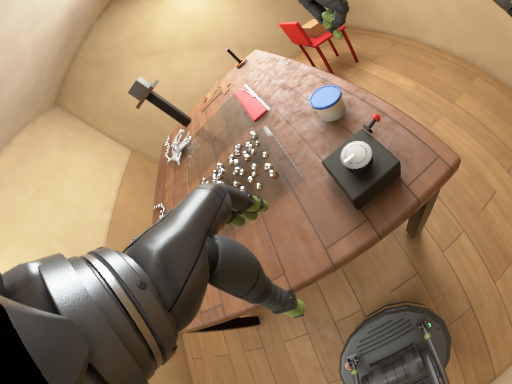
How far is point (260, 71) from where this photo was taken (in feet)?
3.514

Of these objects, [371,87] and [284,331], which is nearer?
[284,331]

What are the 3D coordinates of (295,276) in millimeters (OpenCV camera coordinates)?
(95, 204, 436)

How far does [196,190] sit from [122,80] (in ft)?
9.863

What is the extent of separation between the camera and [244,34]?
6.744 feet

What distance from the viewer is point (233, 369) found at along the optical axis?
1.071m

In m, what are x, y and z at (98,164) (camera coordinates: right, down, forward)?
(-2.133, -0.372, 2.031)

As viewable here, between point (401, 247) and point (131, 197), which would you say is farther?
point (131, 197)

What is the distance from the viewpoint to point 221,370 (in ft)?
3.666

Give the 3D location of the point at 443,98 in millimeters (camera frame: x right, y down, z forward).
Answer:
(1424, -710, 869)

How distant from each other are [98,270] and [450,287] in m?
1.245

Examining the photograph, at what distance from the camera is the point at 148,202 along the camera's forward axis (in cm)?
241.7

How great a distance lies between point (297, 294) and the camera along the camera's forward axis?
110.8cm

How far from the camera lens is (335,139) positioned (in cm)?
52.5

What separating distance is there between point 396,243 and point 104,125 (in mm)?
3683

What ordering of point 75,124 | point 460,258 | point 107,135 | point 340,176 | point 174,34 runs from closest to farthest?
point 340,176 → point 460,258 → point 174,34 → point 75,124 → point 107,135

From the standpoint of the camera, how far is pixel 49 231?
106.7 cm

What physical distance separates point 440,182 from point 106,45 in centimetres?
328.4

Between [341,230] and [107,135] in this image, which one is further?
[107,135]

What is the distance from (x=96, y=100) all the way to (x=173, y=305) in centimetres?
329.8

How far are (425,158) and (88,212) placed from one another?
2577 millimetres

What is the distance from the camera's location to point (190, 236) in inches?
3.36

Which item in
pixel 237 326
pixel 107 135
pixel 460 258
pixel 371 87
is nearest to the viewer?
pixel 460 258
